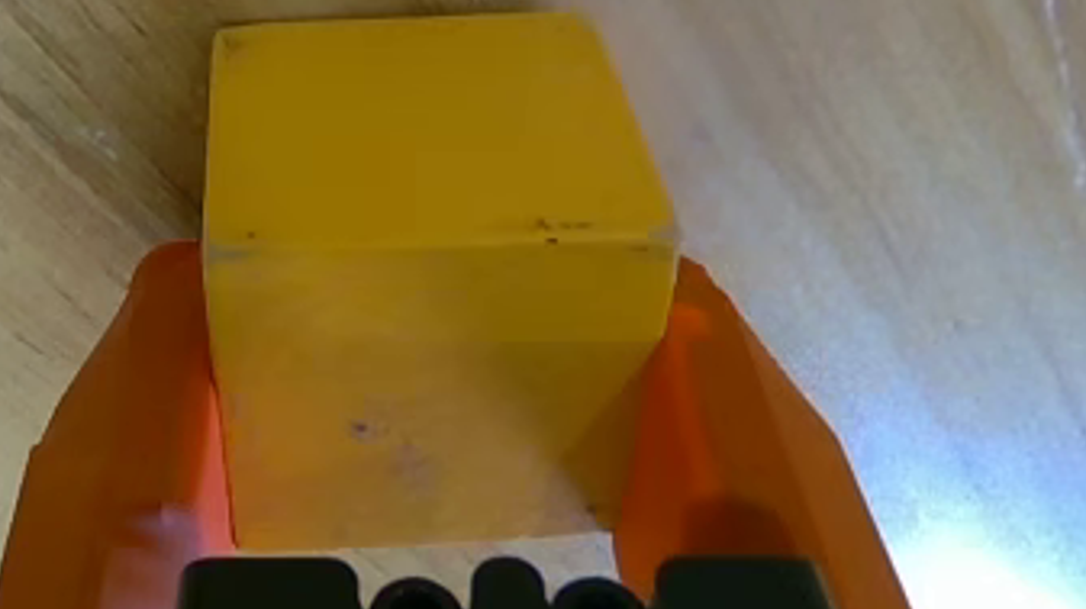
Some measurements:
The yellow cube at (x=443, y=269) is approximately 4 cm in width.
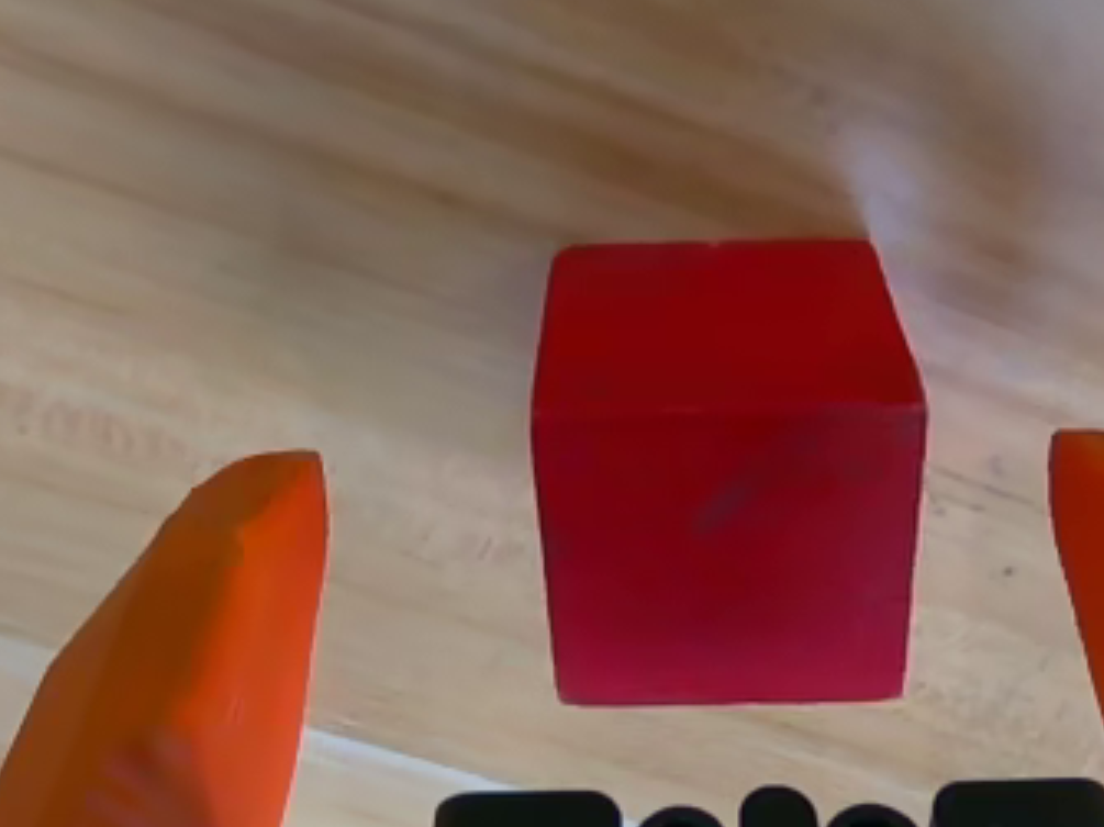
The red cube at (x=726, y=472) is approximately 4 cm in width.
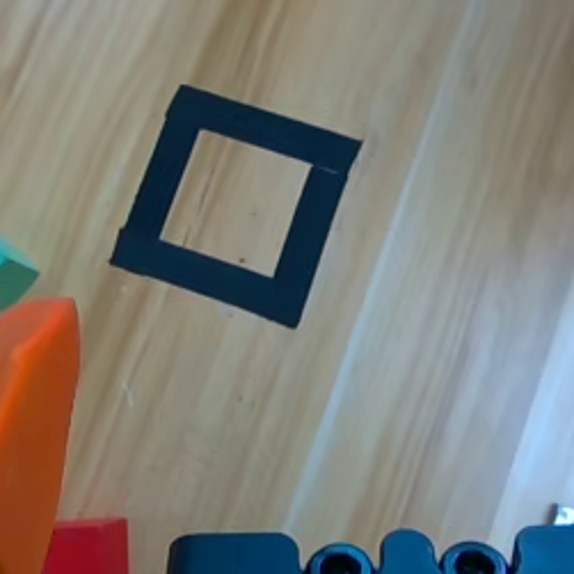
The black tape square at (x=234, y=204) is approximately 10 cm in width.
